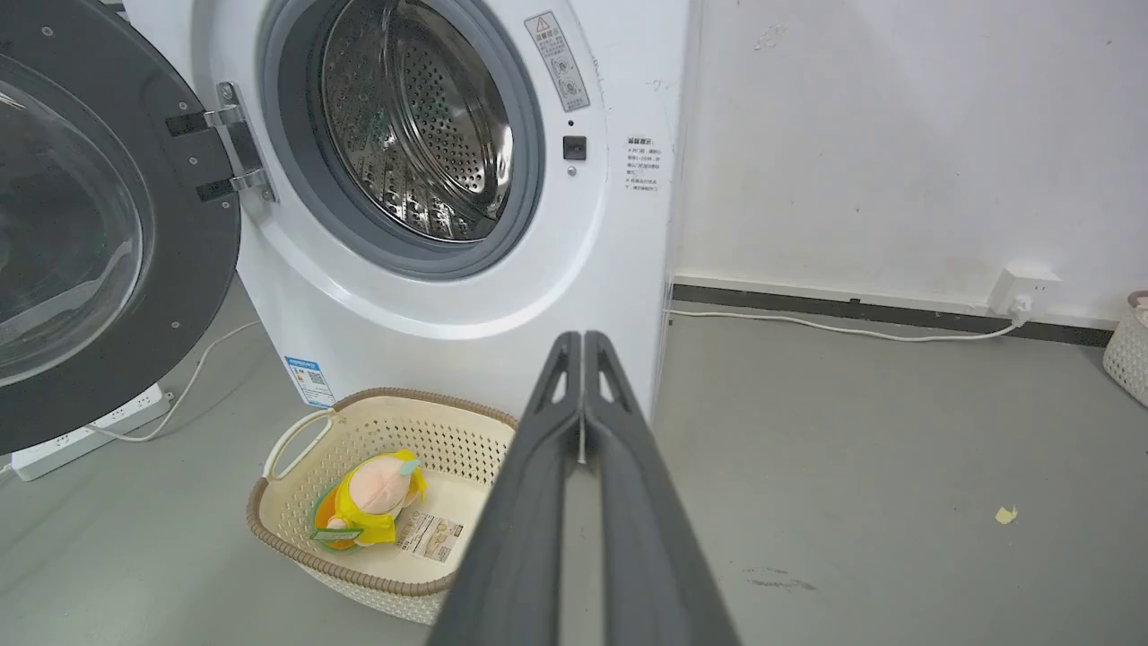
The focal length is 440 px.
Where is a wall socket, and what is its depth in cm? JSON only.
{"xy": [1026, 281], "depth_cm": 84.9}
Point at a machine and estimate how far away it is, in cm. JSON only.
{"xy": [384, 207], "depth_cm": 62.6}
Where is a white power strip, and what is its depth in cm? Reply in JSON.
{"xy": [121, 424], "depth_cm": 78.3}
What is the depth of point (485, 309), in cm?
57.1
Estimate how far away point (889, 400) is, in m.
0.81
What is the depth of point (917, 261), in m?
0.90
